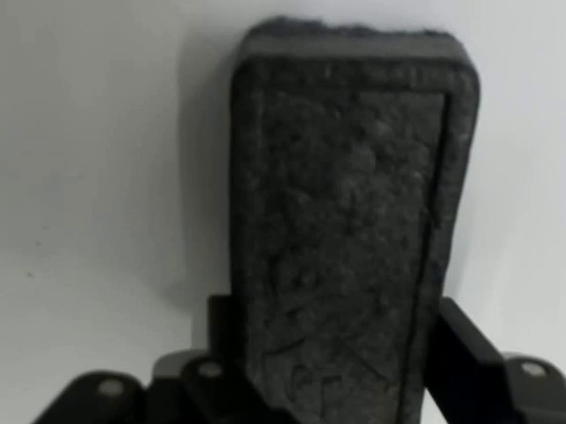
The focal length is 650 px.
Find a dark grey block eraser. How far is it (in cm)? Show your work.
Pixel: (356, 99)
Endpoints: (231, 240), (448, 258)
Apparent size = √((448 − 231)² + (258 − 240)²) = 218 px
Real size ≈ 4.6 cm
Distance = focal length × real size ÷ apparent size = 650 × 4.6 ÷ 218 = 13.7 cm
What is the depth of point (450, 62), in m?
0.127
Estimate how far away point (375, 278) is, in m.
0.141
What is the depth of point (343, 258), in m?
0.139
